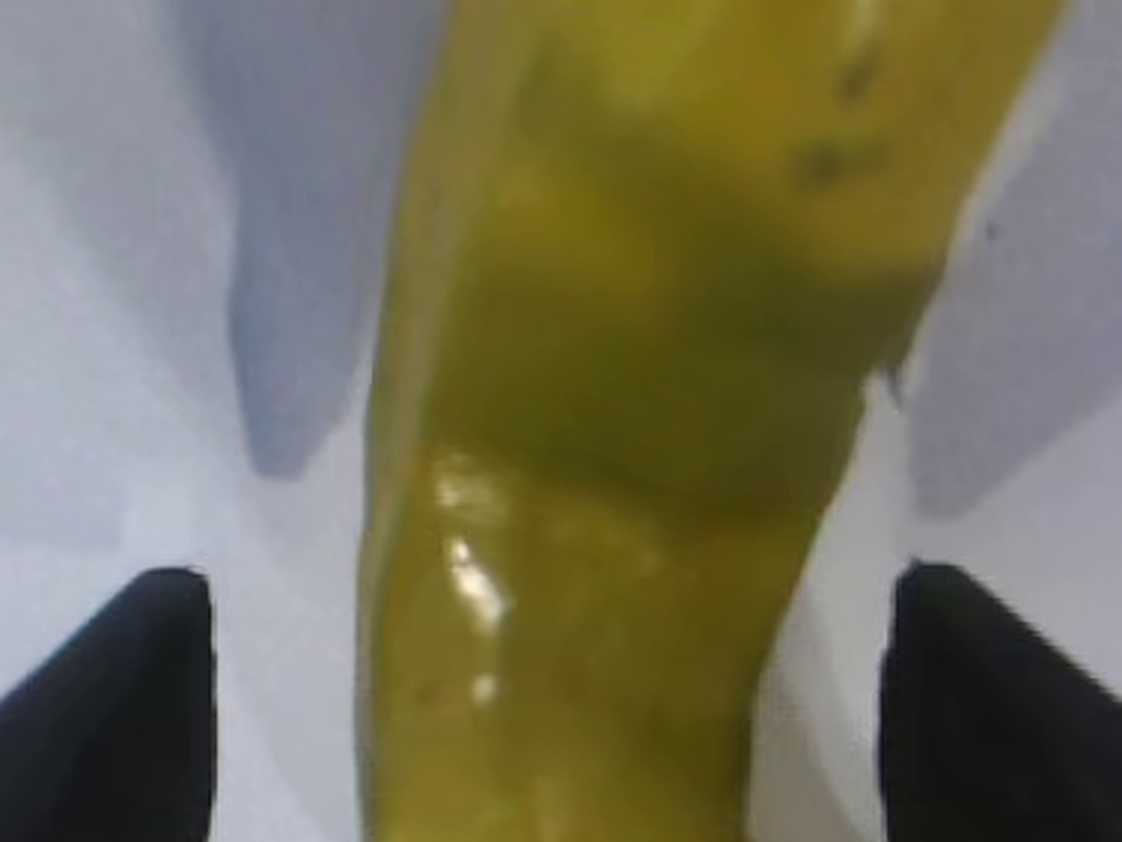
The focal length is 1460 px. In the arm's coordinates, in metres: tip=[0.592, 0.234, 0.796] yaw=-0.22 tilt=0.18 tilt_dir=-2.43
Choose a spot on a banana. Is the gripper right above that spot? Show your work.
Banana: pixel (712, 159)
Spot straight below the gripper: (546, 672)
Gap right in the image ≈ 0.010 m
Gap up in the image ≈ 0.057 m
Image right, in the arm's axes = (cos(yaw), sin(yaw)) = (cos(-0.22), sin(-0.22)) = (0.976, -0.218)
Image up, in the arm's axes = (-sin(yaw), cos(yaw)) = (0.218, 0.976)
Move = gap right × image right + gap up × image up = 0.010 × (0.976, -0.218) + 0.057 × (0.218, 0.976) = (0.022, 0.053) m
New position = tip + move = (0.592, 0.234) + (0.022, 0.053) = (0.614, 0.287) m
Distance to move = √(0.022² + 0.053²) = 0.057 m
Lined up (within 0.02 m)? 0.057 ≥ 0.02, so no
